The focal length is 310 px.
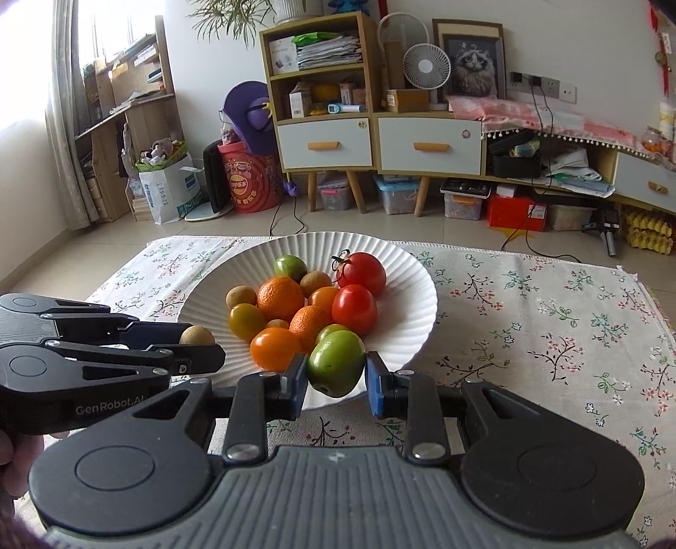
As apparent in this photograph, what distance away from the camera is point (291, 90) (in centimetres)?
105.7

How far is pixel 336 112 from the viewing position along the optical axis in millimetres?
1024

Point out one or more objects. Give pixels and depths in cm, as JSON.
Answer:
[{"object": "white ribbed plate", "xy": [414, 296], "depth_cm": 23.9}, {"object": "flowered tablecloth", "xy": [549, 329], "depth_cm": 23.1}, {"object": "green fruit", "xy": [336, 363], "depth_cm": 12.9}]

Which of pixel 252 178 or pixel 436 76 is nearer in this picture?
pixel 436 76

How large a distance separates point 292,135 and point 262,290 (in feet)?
3.308

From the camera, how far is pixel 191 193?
150.6 centimetres

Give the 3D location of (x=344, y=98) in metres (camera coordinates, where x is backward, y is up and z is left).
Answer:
(-1.061, 0.730, -0.038)

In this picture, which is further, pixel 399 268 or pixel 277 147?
pixel 277 147

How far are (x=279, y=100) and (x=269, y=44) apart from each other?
0.799 feet

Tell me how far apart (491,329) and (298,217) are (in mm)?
1100

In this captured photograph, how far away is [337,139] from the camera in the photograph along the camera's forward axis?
104.3cm

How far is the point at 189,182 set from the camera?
1.462m

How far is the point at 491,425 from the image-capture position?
0.201 feet

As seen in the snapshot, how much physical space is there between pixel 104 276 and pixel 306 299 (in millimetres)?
1350

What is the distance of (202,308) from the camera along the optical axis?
25.5 centimetres

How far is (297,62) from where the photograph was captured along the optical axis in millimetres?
921

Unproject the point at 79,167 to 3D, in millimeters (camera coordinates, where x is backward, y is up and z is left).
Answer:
(-1489, 813, 1735)

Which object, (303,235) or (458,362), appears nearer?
(458,362)
